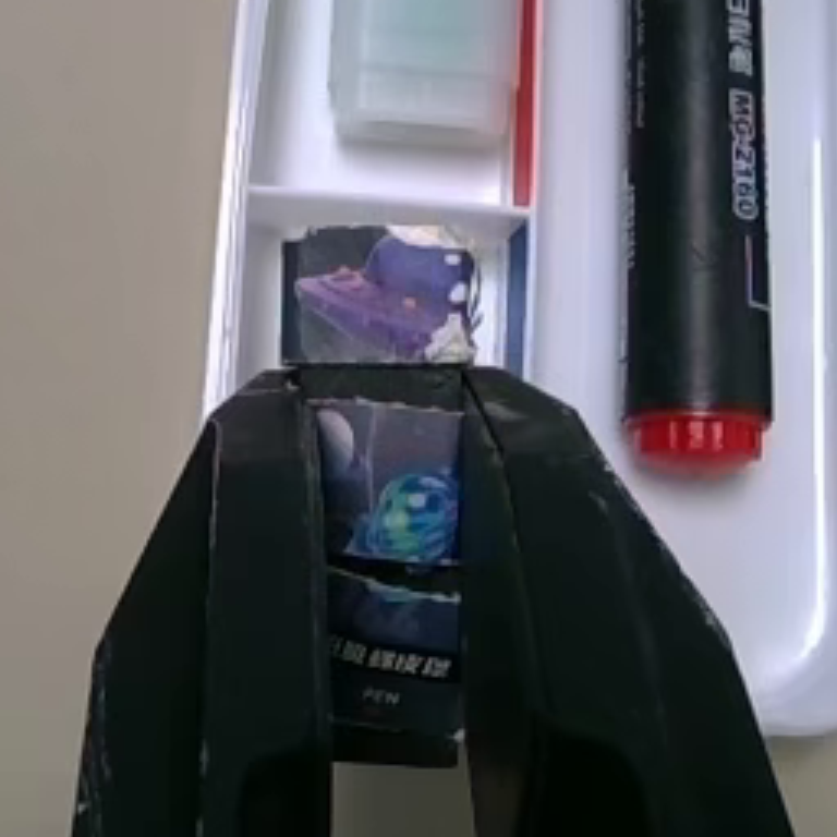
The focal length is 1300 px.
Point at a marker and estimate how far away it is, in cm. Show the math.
Pixel: (698, 400)
Opposite edges: (630, 34), (761, 31)
Size in pixels = √((761 - 630)² + (34 - 31)²) = 131 px
True size ≈ 1.7 cm
Distance from the camera = focal length · true size / size in pixels = 1300 · 1.7 / 131 = 16.9 cm
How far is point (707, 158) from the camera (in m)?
0.165
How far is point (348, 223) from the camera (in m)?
0.171
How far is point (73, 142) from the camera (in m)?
0.176
